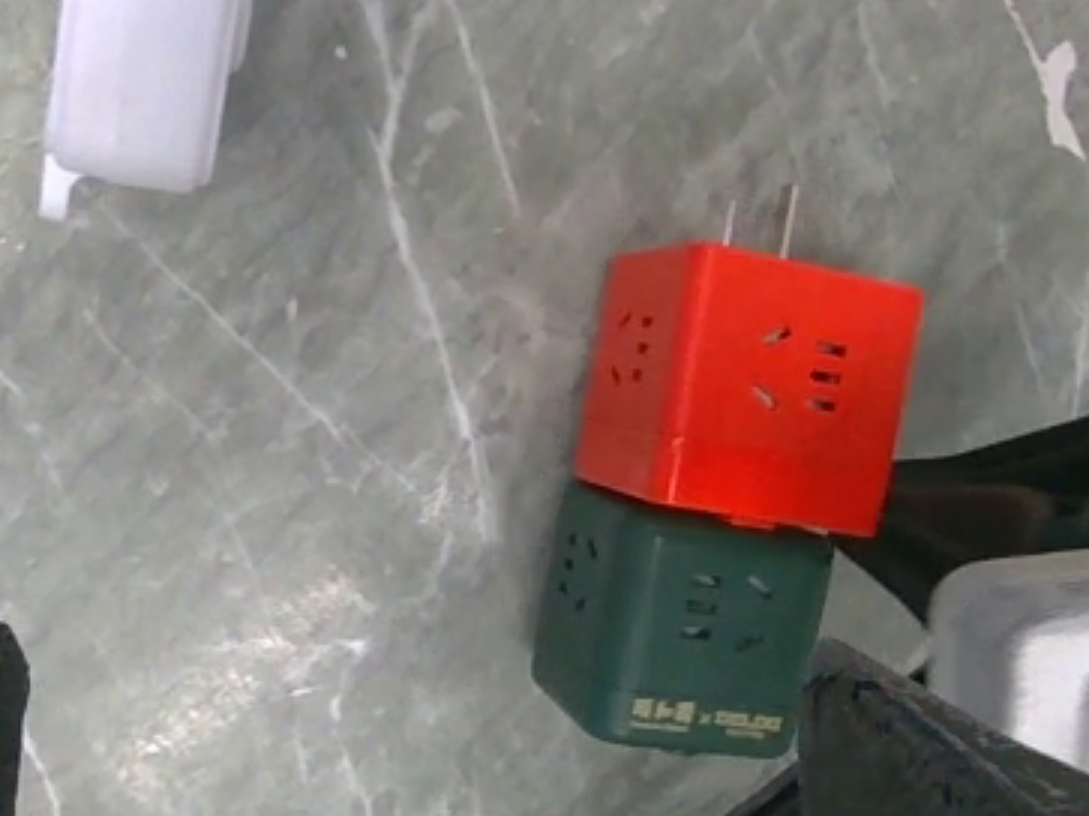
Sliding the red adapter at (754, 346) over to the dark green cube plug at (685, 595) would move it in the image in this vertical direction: down.
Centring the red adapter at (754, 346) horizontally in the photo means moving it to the left.
